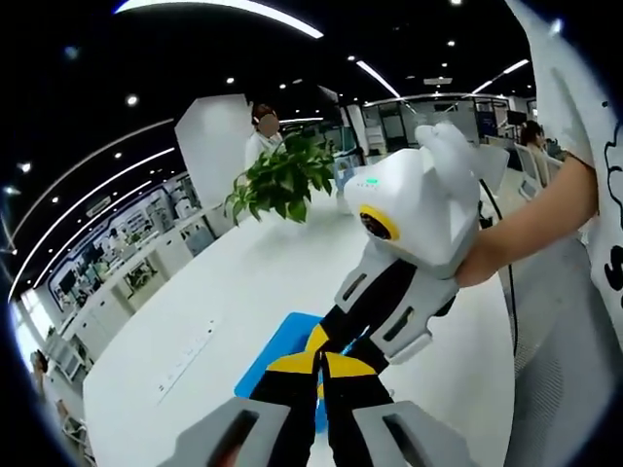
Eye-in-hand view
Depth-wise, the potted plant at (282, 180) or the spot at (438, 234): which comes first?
spot at (438, 234)
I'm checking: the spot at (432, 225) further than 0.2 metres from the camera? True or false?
false
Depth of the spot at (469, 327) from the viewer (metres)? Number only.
0.243
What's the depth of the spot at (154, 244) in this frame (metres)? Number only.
1.863
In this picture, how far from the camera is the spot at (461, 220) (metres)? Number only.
0.091
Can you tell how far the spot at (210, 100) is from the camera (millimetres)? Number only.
1939
